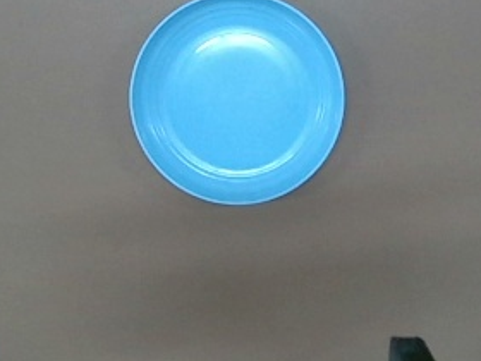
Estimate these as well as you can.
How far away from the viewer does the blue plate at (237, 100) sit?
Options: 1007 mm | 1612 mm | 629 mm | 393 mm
629 mm
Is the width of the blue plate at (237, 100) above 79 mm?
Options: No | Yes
Yes
